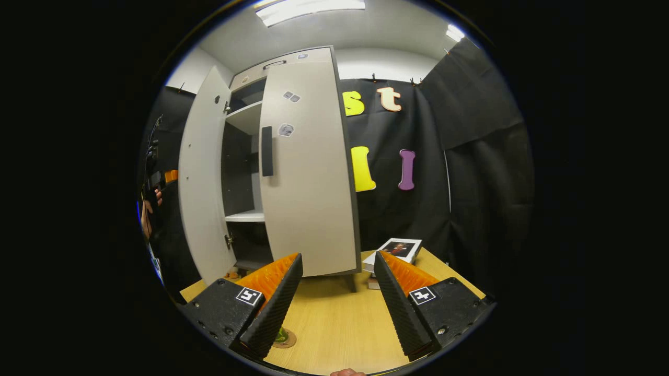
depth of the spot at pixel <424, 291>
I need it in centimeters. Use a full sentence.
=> The scene depth at the spot at pixel <424, 291> is 6.6 cm.
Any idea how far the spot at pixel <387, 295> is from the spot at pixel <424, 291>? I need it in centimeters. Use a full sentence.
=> The estimated distance from the spot at pixel <424, 291> to the spot at pixel <387, 295> is 3.9 cm.
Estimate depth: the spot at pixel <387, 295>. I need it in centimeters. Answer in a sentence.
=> The distance from the camera to the spot at pixel <387, 295> comes out to 9.6 cm.
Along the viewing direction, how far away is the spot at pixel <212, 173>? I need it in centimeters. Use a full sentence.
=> In this image, the depth of the spot at pixel <212, 173> is roughly 46.8 cm.
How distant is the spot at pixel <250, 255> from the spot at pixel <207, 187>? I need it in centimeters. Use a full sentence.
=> Between the spot at pixel <207, 187> and the spot at pixel <250, 255>, the distance is 38.2 cm.
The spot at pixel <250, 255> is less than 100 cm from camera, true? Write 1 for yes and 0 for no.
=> 1
